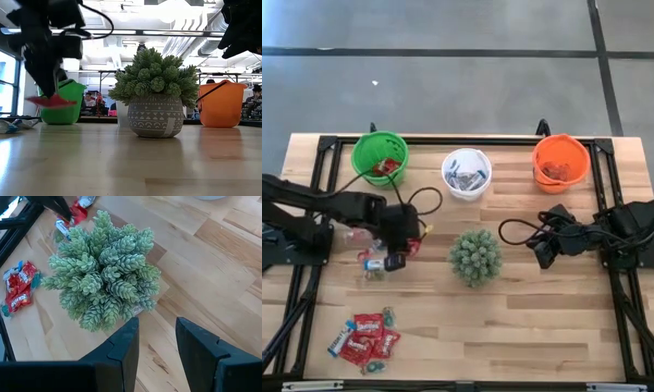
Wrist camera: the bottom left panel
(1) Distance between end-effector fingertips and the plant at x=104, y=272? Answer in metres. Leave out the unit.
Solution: 0.108
